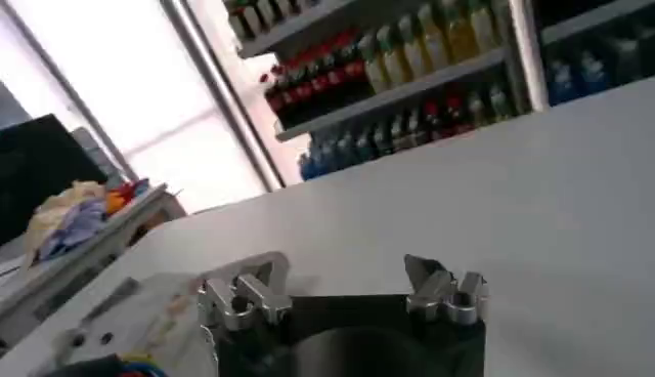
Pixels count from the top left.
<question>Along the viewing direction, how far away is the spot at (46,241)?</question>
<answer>100.9 centimeters.</answer>
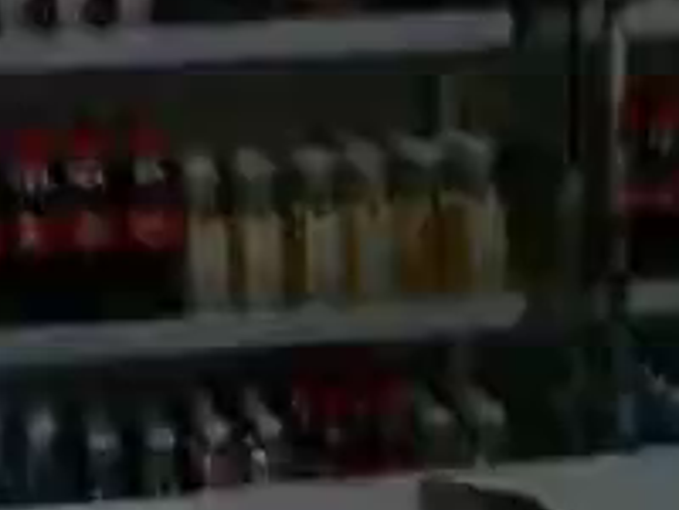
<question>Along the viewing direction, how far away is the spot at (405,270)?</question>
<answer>145.9 centimeters.</answer>
